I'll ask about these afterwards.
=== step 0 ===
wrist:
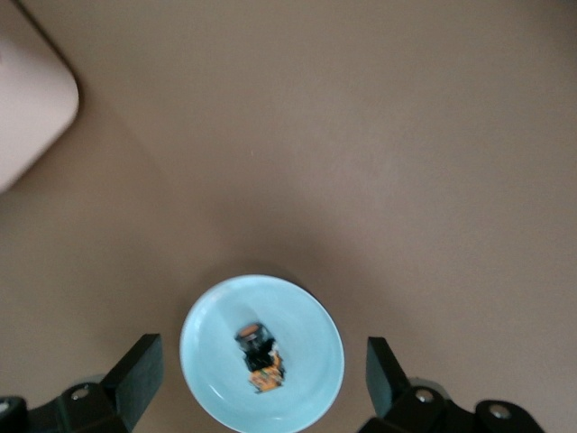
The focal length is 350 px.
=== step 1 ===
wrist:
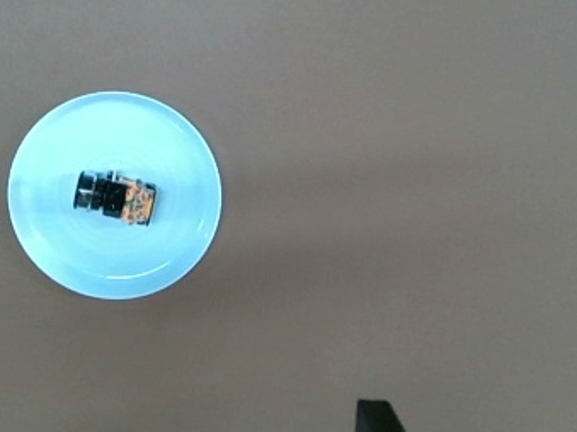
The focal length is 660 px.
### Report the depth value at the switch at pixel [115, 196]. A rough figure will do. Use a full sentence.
The switch at pixel [115, 196] appears at a camera distance of 55 centimetres.

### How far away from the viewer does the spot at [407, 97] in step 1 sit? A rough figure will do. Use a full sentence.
The spot at [407, 97] in step 1 lies at roughly 60 centimetres from the camera.

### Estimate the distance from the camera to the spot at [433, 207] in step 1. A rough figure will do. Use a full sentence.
The spot at [433, 207] in step 1 is at a depth of 63 centimetres.

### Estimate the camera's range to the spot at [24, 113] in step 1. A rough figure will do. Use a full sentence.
Seen from the camera, the spot at [24, 113] in step 1 lies at a depth of 55 centimetres.

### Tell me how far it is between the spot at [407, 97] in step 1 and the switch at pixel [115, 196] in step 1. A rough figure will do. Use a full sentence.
Measured in 3D, the distance from the spot at [407, 97] in step 1 to the switch at pixel [115, 196] in step 1 is 27 centimetres.

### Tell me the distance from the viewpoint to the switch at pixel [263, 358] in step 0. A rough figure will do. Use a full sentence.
The camera is separated from the switch at pixel [263, 358] in step 0 by 38 centimetres.

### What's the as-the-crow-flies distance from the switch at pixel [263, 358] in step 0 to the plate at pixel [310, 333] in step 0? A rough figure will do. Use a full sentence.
As the crow flies, the switch at pixel [263, 358] in step 0 to the plate at pixel [310, 333] in step 0 is 6 centimetres.

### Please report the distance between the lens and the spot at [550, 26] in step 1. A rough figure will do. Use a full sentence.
Looking through the camera, the spot at [550, 26] in step 1 is about 61 centimetres away.

